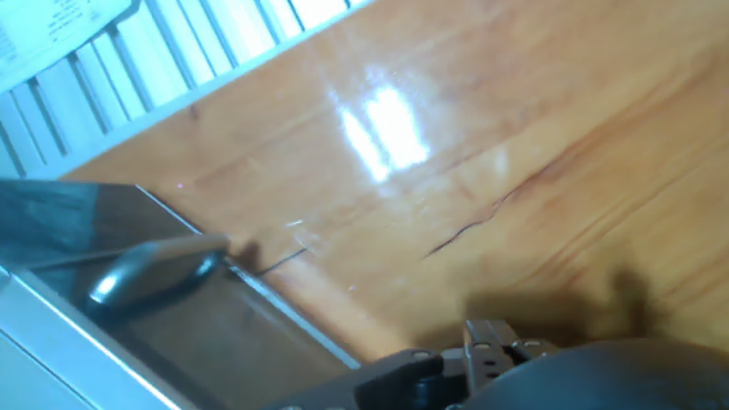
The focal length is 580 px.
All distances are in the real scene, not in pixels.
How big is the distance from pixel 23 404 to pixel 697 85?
53.3cm

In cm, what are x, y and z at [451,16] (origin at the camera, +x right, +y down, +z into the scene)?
(7.7, -16.8, 51.4)

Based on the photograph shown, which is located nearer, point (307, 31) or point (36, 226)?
point (36, 226)

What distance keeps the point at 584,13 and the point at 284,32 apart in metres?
0.266

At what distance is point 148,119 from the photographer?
0.546 m

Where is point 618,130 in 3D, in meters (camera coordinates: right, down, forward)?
(0.223, -0.065, 0.503)

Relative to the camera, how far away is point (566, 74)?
0.506 m

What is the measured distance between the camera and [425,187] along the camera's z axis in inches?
20.54

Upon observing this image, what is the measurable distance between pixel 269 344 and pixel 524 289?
23.2 cm

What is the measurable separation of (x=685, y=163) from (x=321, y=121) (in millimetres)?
323

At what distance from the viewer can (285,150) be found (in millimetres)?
533

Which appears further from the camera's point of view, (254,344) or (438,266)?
(438,266)

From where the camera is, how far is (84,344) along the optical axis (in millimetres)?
271

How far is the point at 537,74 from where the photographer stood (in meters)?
0.509

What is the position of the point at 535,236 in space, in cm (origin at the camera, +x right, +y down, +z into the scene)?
(15.2, 2.8, 51.3)

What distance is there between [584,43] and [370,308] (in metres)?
0.302

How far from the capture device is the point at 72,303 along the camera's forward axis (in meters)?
0.287

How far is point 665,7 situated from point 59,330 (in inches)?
20.09

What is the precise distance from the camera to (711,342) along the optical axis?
1.646ft

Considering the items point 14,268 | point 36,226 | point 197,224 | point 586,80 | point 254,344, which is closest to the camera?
point 14,268

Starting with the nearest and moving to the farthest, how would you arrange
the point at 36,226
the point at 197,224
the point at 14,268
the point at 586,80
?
the point at 14,268
the point at 36,226
the point at 586,80
the point at 197,224

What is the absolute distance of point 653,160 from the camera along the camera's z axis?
19.74 inches

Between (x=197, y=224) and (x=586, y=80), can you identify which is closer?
(x=586, y=80)
